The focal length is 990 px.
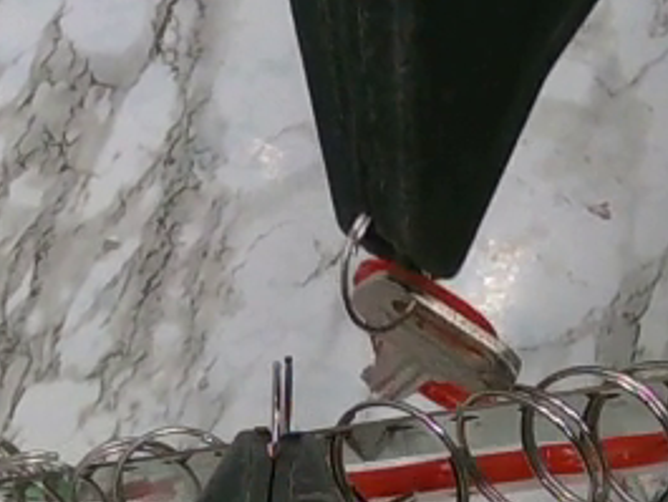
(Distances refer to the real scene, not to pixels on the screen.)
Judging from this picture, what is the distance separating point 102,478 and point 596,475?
84mm

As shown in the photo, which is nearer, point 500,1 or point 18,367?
point 500,1

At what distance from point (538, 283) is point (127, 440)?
0.16 meters

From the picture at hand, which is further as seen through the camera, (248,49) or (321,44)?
(248,49)

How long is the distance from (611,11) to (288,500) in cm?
33.1

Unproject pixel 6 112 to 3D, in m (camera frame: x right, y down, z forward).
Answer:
(-0.137, -0.058, 0.417)

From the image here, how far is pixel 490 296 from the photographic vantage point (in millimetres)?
350

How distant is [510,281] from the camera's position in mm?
352

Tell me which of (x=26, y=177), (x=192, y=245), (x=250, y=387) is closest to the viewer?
(x=250, y=387)

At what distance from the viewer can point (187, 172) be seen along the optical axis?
0.39 m

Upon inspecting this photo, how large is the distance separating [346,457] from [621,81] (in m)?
0.27

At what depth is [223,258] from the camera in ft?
1.22

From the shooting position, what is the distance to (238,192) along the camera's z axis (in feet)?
1.26

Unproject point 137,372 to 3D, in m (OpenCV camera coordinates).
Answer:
(-0.071, 0.044, 0.355)

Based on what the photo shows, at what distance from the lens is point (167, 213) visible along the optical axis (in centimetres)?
38.4

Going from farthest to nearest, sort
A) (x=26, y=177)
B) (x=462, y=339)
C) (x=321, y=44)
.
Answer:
(x=26, y=177), (x=462, y=339), (x=321, y=44)

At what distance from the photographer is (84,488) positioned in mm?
166

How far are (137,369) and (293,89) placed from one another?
12.9 cm

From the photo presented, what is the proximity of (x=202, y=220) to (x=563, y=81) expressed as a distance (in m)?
0.15

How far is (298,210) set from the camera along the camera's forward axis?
376mm

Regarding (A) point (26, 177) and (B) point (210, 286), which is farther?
(A) point (26, 177)

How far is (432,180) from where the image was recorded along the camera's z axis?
0.12 metres

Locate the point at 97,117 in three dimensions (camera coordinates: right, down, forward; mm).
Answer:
(-97, -54, 409)
